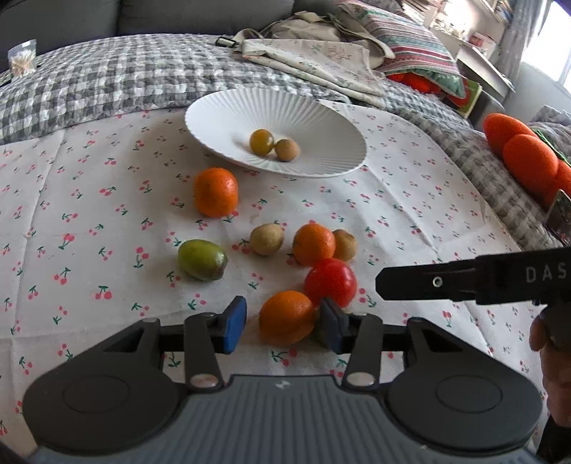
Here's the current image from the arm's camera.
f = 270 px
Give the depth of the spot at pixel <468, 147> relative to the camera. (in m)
around 0.390 m
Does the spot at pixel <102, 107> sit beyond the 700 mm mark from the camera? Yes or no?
no
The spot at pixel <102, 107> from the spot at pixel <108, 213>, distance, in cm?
around 20.1 cm
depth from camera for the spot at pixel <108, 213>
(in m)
around 0.201 m
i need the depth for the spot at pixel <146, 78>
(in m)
around 0.300 m
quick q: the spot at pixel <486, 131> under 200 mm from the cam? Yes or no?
no
